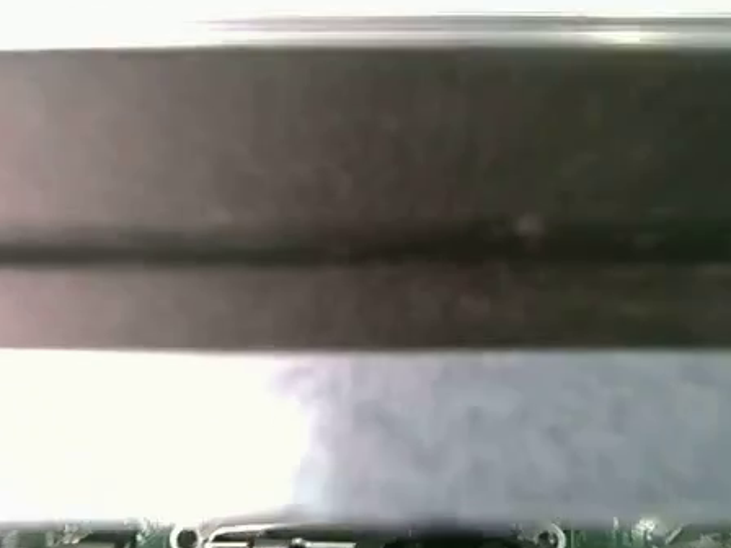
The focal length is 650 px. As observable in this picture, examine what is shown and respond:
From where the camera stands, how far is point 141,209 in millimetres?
185

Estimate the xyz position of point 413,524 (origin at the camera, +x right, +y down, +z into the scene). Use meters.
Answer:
(0.011, 0.057, 0.150)

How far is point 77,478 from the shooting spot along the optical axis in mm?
158

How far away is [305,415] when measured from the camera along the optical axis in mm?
154

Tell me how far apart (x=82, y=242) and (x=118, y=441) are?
6.0cm

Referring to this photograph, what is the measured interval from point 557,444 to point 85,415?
11.1 cm

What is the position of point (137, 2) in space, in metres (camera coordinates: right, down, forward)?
(-0.088, -0.106, 0.252)

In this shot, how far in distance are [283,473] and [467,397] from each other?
1.83 inches

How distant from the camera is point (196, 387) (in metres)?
0.156

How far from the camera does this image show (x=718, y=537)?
0.548ft

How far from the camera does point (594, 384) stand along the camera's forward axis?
0.494ft

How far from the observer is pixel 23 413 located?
15.9 cm

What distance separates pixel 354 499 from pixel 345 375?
2.9cm

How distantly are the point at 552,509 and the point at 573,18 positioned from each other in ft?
0.522

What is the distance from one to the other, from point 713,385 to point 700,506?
28 millimetres

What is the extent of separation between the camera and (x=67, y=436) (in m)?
0.158

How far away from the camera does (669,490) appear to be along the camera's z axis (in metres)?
0.147

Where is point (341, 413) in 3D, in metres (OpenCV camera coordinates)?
(-0.005, 0.033, 0.154)
